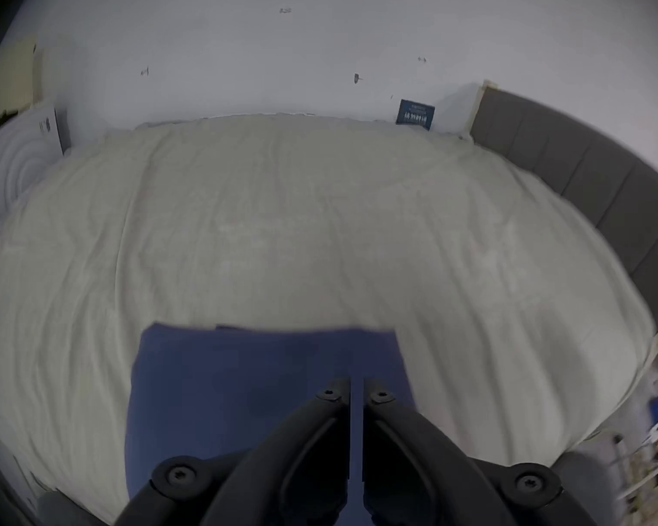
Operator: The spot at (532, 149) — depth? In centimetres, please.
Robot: 57.7 cm
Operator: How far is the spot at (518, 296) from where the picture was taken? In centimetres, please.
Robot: 26.1 cm
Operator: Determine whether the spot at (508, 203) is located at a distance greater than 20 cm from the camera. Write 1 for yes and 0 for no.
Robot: 1
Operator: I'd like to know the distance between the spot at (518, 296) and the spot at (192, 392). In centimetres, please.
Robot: 38.0 cm
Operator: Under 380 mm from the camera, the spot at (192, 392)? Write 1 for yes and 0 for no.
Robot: 1
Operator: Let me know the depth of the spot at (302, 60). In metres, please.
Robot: 0.778 m
